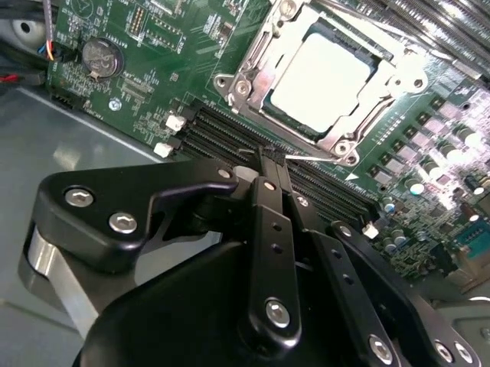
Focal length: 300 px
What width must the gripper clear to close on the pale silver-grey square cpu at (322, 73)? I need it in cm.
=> 4.3 centimeters.
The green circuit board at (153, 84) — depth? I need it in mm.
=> 181 millimeters.
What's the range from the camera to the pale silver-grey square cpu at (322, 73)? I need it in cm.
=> 16.0 centimeters.
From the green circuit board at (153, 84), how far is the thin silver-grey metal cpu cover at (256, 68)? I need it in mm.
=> 63 millimeters.
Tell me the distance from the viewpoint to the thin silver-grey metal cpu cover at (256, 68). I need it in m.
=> 0.166 meters.
